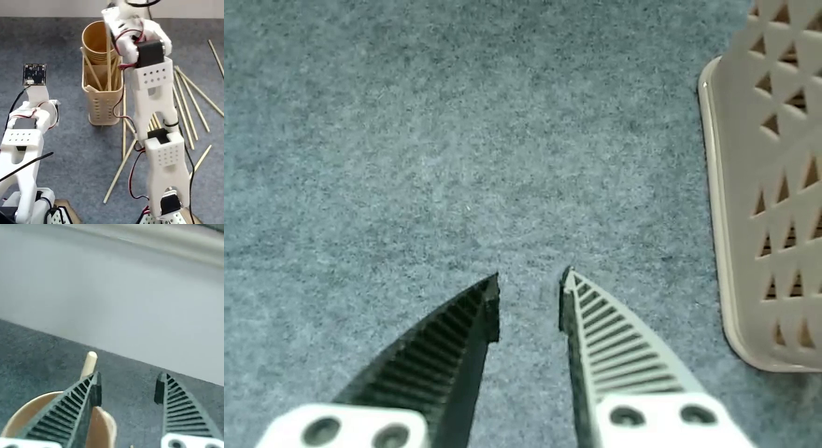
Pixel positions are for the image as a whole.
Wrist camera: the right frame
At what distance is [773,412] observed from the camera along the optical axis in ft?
0.546

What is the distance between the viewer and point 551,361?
6.84 inches

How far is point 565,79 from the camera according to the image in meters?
0.205

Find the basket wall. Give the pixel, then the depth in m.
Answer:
(775, 187), 0.144 m

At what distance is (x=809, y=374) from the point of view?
170 millimetres

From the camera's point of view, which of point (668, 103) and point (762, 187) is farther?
point (668, 103)

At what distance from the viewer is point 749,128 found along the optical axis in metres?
0.160

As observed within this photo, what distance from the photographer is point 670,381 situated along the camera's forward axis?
0.081 meters

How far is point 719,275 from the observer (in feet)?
0.587

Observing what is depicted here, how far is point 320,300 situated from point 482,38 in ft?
0.477

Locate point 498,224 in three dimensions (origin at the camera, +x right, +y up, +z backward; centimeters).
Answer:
(-1.1, 0.0, -18.8)

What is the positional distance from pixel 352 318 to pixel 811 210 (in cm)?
17.3

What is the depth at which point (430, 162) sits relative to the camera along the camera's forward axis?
19.6cm

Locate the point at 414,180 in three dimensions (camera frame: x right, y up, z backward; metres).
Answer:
(-0.050, 0.020, -0.194)

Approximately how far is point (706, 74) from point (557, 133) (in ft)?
0.247

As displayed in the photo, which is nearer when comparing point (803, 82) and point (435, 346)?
point (435, 346)

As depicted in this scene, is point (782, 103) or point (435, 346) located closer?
point (435, 346)

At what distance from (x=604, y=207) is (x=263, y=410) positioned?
0.546ft
